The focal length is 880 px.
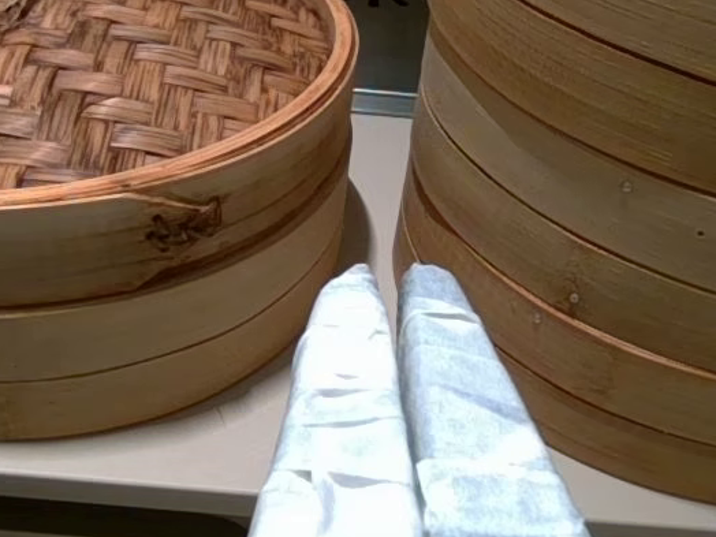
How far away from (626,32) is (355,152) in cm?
25.5

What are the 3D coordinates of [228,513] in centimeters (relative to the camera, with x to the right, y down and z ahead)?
(-4.6, 8.6, 30.5)

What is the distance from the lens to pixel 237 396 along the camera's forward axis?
340mm

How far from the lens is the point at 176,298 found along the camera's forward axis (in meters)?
0.303

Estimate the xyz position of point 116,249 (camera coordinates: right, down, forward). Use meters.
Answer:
(-0.079, -0.006, 0.283)

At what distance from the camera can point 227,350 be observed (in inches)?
13.06

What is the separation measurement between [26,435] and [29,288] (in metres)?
0.066

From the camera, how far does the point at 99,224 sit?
0.274 meters

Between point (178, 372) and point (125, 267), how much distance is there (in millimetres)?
52

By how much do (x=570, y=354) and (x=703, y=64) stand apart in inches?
4.42

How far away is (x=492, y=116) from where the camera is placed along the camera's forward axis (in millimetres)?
301

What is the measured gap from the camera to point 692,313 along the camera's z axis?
280 millimetres

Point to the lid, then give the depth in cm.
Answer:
(10,53), 34.1 cm

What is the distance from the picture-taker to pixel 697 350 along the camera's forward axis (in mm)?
287

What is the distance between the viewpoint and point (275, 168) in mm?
308
